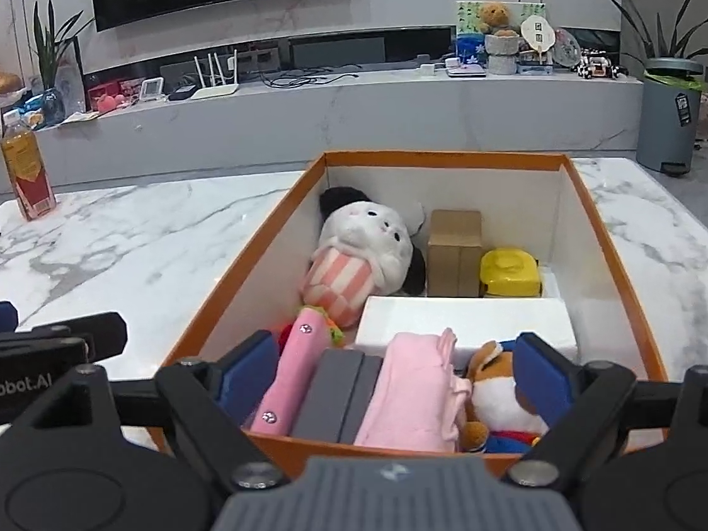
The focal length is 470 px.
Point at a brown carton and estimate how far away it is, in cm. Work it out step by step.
Location: (453, 253)
Opposite edges: (427, 253), (483, 253)
Span in the image = 483 - 427 = 56 px
True span ~ 4.5 cm
Depth = focal length * true span / span in the image = 470 * 4.5 / 56 = 37.8 cm
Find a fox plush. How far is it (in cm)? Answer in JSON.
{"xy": [499, 388], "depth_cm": 24.0}
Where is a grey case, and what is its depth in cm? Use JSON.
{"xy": [336, 395], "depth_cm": 22.4}
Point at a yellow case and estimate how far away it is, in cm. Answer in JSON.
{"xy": [508, 275], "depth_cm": 39.5}
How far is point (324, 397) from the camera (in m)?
0.22
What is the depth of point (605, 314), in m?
0.25
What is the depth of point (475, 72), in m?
1.81
